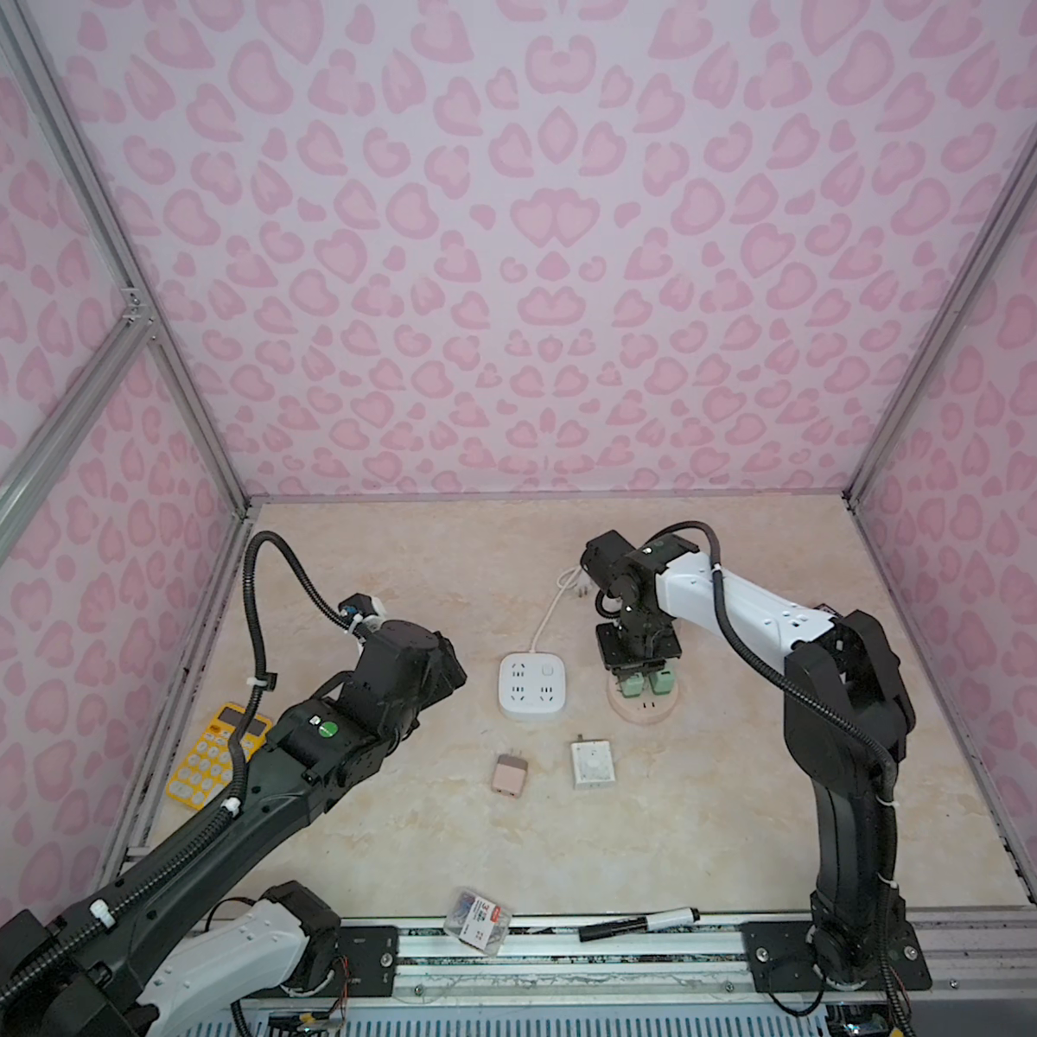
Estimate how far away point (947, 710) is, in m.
1.000
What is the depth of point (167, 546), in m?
1.049
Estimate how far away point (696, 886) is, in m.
0.806
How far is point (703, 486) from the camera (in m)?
1.263
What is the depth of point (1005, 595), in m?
0.915
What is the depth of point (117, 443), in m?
0.924
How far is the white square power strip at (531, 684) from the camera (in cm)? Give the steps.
Physical size ≈ 10.4 cm
Endpoints: (531, 650), (531, 719)
Apparent size = 719 − 650 = 69 px
Focal length ≈ 650 px
Distance = focal length × physical size ÷ apparent size = 650 × 10.4 ÷ 69 = 98.0 cm
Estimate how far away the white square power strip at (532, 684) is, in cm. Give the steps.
Physical size ≈ 10.2 cm
Endpoints: (497, 684), (566, 684)
Apparent size = 566 − 497 = 69 px
Distance = focal length × physical size ÷ apparent size = 650 × 10.2 ÷ 69 = 96.1 cm
